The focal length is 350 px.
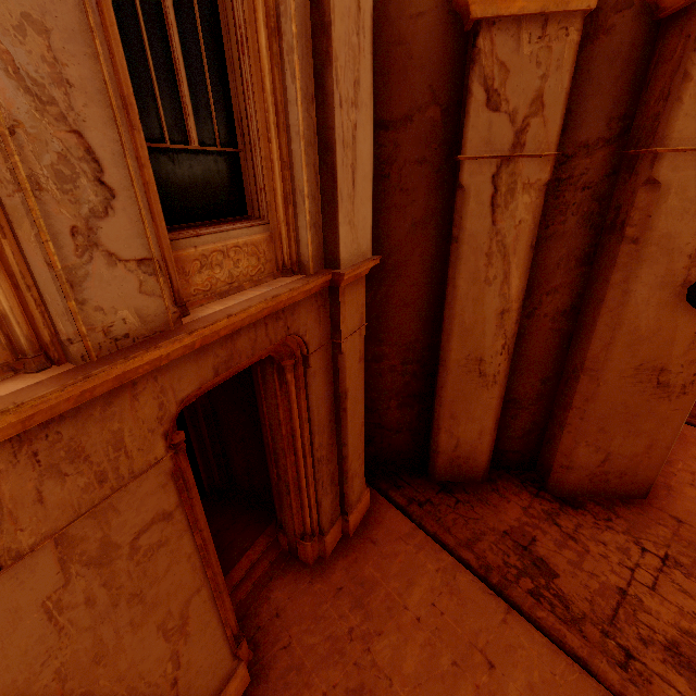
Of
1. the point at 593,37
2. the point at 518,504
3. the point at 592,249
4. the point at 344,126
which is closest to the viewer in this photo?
the point at 344,126

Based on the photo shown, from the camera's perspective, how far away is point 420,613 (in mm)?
4926

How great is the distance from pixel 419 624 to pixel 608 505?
14.0 ft

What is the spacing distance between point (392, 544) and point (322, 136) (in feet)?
19.7

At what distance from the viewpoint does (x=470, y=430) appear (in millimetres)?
6434

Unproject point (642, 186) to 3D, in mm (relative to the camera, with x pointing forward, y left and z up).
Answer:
(4398, -3718, 2041)

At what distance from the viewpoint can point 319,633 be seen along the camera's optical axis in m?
4.75

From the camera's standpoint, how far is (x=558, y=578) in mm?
5312

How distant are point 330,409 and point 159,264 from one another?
3059 mm

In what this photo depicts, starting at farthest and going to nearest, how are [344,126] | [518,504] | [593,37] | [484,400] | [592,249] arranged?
[518,504]
[484,400]
[592,249]
[593,37]
[344,126]

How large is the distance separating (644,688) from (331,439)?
4739mm

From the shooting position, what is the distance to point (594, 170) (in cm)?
479

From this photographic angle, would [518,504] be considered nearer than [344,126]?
No

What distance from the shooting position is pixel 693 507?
6.35 m

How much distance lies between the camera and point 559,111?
4.23m

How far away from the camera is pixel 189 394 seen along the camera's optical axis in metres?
2.72

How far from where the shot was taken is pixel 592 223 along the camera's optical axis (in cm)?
509

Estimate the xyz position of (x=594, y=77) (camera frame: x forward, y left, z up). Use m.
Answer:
(4.36, -3.09, 3.39)

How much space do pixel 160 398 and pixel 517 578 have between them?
5.78m

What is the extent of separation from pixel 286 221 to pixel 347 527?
496cm

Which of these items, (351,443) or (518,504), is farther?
(518,504)

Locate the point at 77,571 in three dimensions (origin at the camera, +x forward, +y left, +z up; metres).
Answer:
(2.24, 1.74, -1.44)

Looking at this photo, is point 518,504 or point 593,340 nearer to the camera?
point 593,340
